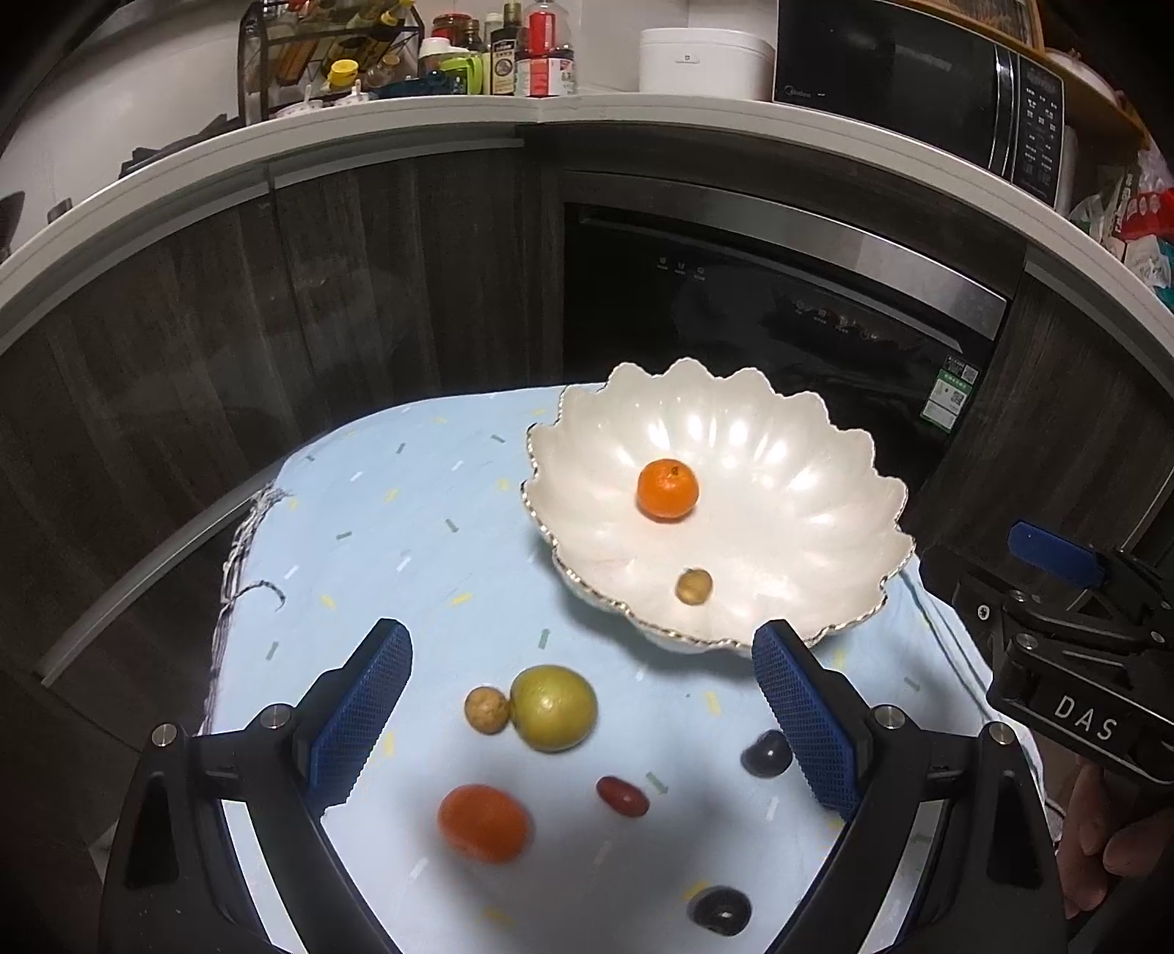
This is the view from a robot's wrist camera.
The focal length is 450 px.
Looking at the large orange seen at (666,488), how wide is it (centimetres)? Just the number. 4.7
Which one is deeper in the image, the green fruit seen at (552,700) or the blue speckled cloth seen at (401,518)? blue speckled cloth
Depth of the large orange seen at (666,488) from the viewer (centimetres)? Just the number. 32.2
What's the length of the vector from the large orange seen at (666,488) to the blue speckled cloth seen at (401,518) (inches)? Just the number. 8.2
